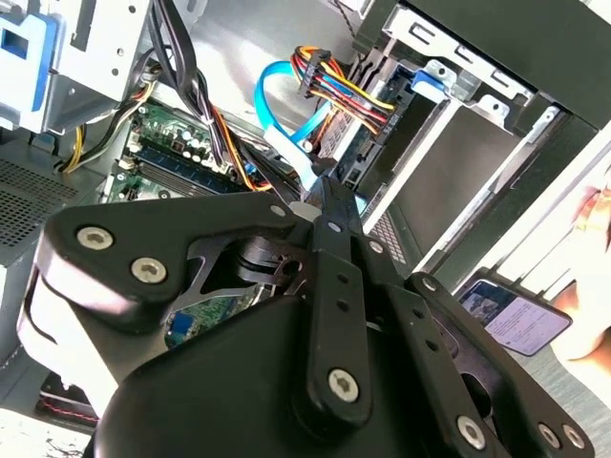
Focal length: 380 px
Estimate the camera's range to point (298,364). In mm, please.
70 mm
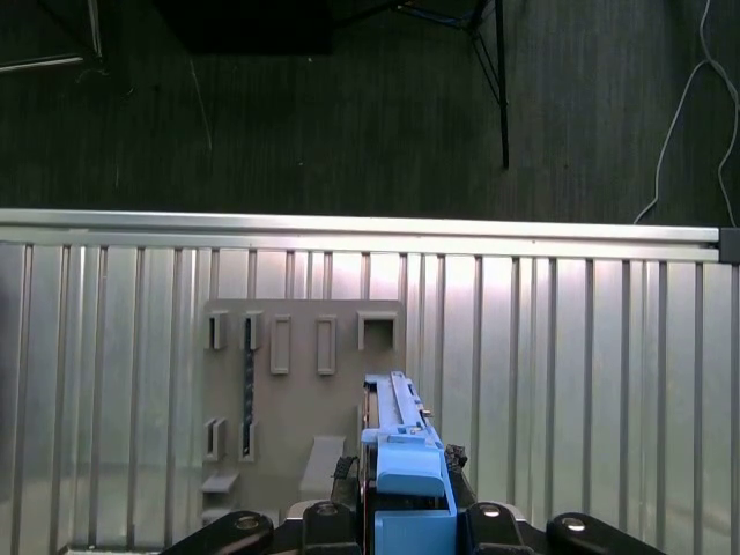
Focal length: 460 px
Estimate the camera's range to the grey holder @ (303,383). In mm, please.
464 mm
